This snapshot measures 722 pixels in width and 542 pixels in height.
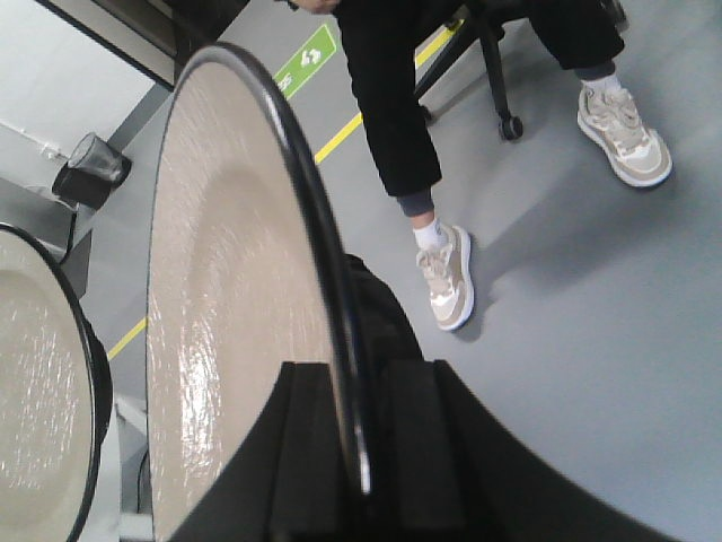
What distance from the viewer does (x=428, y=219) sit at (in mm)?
1270

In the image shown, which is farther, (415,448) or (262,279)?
(262,279)

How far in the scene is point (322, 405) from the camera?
98mm

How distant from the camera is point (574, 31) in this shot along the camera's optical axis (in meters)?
1.107

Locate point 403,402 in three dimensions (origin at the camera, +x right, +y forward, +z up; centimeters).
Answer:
(0.7, 9.9, -2.6)

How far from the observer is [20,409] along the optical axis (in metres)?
0.345

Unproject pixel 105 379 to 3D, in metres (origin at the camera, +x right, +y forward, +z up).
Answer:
(-0.149, 0.327, -0.074)

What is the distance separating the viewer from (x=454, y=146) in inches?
62.20

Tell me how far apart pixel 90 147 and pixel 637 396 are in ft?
9.572

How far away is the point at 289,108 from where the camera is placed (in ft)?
0.360

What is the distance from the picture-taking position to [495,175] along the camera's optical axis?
1441 millimetres

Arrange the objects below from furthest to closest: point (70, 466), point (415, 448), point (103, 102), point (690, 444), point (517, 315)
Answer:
point (103, 102) > point (517, 315) > point (690, 444) > point (70, 466) > point (415, 448)

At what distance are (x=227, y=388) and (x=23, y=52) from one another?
360.2 centimetres

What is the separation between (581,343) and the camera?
43.58 inches

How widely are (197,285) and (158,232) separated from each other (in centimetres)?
3.2

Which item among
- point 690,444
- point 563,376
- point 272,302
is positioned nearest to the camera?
point 272,302

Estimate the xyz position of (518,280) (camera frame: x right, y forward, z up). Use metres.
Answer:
(0.354, 1.260, -0.060)

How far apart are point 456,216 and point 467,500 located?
1407 millimetres

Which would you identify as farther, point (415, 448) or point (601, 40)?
point (601, 40)

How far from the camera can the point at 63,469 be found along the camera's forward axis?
12.73 inches

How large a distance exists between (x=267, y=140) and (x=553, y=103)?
1.417 metres

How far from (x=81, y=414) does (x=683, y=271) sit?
41.75 inches

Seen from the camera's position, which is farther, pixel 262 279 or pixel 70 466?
pixel 70 466
